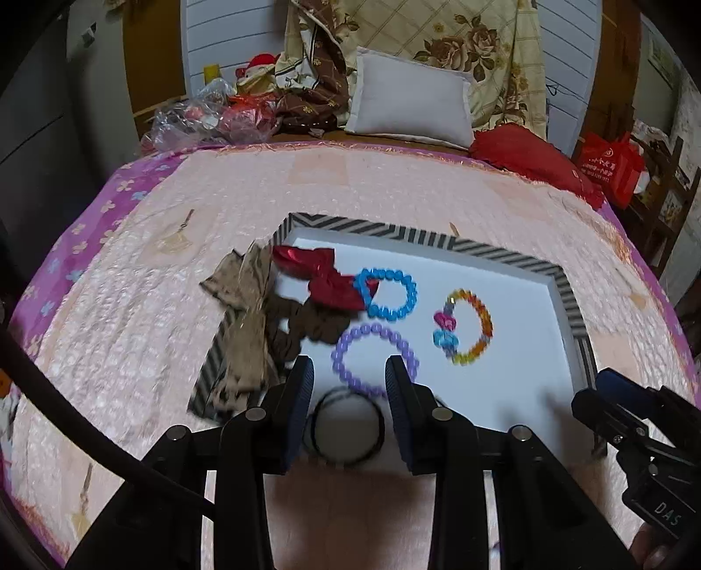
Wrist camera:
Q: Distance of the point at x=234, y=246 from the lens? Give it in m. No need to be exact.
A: 0.30
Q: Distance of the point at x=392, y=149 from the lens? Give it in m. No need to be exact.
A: 0.51
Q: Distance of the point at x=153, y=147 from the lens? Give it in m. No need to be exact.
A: 0.52
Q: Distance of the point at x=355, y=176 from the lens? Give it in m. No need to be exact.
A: 0.42
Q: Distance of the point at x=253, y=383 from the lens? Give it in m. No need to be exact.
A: 0.16
